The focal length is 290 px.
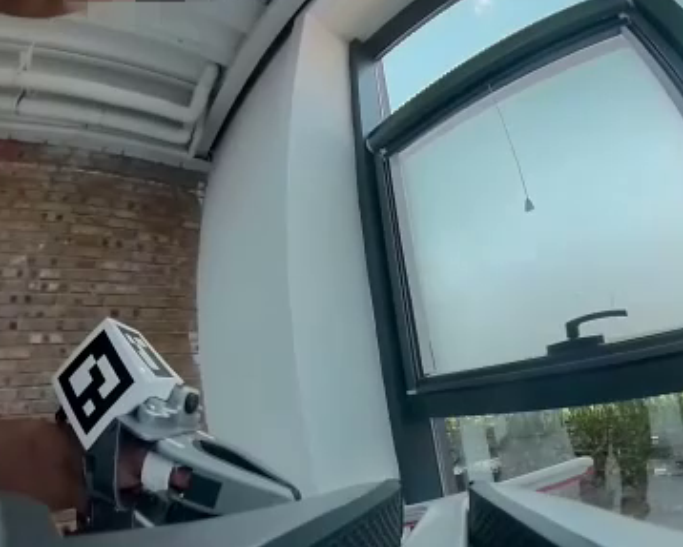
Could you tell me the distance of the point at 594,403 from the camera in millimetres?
346

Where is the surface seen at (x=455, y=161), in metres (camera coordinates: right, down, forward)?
(0.311, -0.343, 0.807)

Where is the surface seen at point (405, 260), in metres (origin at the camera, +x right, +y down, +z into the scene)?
(0.178, -0.041, 0.825)

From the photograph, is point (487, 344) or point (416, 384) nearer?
point (487, 344)

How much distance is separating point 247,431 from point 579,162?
1.16 m

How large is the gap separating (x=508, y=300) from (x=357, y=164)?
0.66 m

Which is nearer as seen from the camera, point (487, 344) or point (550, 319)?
point (550, 319)

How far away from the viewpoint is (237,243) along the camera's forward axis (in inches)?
41.52

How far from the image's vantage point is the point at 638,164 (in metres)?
0.40

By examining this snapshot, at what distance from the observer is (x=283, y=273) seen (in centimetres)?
70.4

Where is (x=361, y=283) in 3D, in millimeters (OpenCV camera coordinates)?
(54, 26, 821)

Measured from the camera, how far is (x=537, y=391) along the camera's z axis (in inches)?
17.26

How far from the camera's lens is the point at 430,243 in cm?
82.8

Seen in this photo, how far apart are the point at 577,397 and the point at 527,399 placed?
10.3 centimetres

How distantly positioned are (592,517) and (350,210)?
0.90 m

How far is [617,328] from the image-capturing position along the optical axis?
0.37 meters

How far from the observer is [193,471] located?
16.7 cm

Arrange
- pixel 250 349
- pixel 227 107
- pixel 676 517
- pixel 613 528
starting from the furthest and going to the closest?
pixel 227 107, pixel 250 349, pixel 676 517, pixel 613 528

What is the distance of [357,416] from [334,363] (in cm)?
14.2

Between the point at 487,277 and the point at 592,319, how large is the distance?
280 millimetres

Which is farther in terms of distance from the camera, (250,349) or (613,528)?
(250,349)

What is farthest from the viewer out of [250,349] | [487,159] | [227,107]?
[227,107]

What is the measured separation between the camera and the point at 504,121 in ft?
2.27
